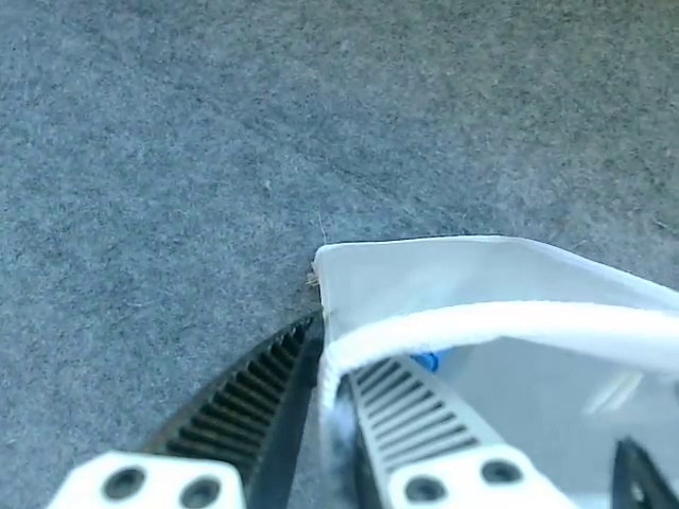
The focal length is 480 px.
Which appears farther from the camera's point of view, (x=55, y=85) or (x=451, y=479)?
(x=55, y=85)

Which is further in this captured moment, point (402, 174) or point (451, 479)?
point (402, 174)

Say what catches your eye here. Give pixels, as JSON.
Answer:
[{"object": "blue pen", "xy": [423, 361]}]

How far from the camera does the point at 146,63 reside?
10.24 inches

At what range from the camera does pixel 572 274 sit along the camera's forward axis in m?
0.249

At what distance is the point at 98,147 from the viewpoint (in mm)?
252

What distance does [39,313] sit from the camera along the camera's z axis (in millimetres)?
238

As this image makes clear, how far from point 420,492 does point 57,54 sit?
0.941 ft

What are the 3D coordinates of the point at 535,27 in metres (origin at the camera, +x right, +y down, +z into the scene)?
(0.111, -0.130, 0.274)

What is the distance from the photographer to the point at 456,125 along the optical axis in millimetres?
262

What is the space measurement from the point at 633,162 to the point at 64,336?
312 mm

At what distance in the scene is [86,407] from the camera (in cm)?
23.2

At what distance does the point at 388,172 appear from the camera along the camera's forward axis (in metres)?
0.256

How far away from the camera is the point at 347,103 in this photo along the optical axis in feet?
0.858

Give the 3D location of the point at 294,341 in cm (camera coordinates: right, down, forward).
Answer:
(-1.2, 2.3, 12.5)

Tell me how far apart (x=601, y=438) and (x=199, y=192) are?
23.6 centimetres

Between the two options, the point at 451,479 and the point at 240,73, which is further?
the point at 240,73

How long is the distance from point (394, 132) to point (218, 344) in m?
0.145
